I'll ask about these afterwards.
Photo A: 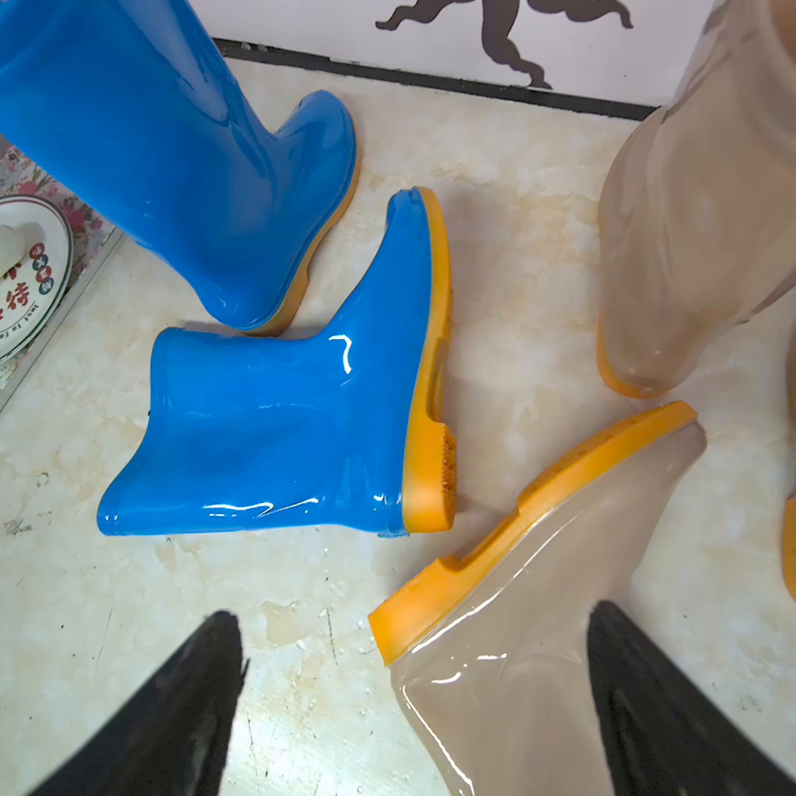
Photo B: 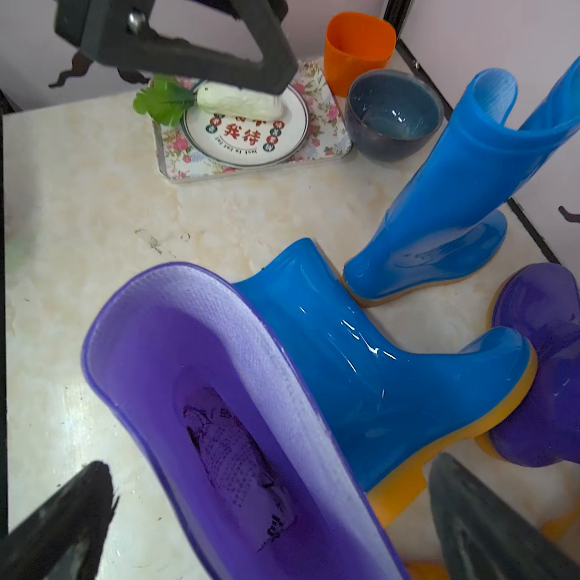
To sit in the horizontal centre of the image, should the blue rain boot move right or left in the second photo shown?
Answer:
left
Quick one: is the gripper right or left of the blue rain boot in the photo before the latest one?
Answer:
right
